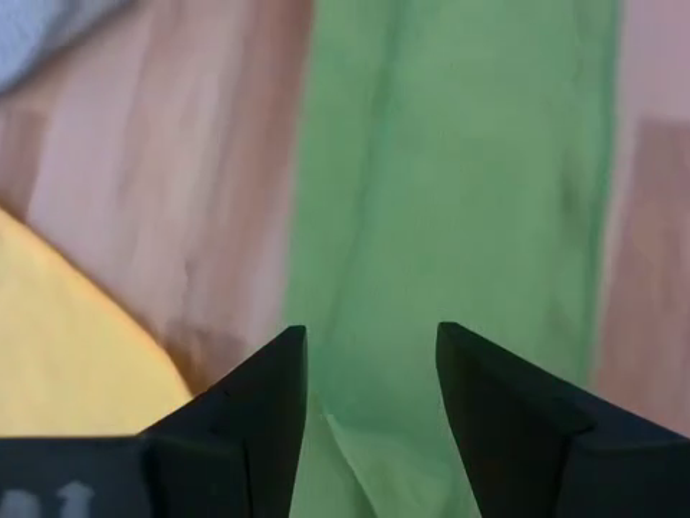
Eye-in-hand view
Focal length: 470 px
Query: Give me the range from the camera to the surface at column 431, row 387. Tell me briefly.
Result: Around 178mm.
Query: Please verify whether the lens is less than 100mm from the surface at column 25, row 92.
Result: nope
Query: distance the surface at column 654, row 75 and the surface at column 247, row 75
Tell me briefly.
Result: Roughly 163mm.
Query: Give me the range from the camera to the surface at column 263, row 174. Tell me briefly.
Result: I'd estimate 203mm.
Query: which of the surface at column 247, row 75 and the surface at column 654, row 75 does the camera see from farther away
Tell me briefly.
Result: The surface at column 247, row 75 is the more distant one.
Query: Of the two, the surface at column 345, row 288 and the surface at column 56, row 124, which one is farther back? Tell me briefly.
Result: The surface at column 56, row 124 sits farther back.
